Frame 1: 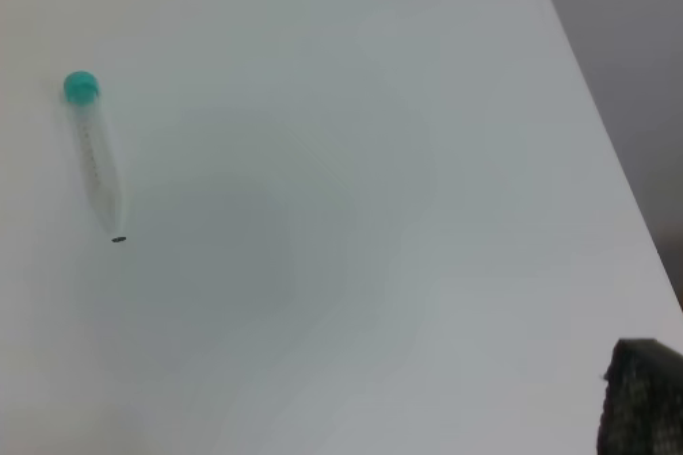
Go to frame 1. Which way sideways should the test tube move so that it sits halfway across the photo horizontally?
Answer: Right.
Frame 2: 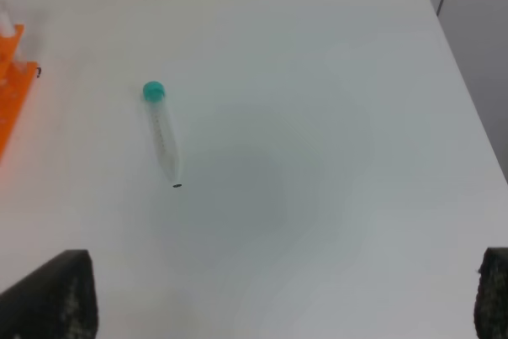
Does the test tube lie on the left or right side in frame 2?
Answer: Left.
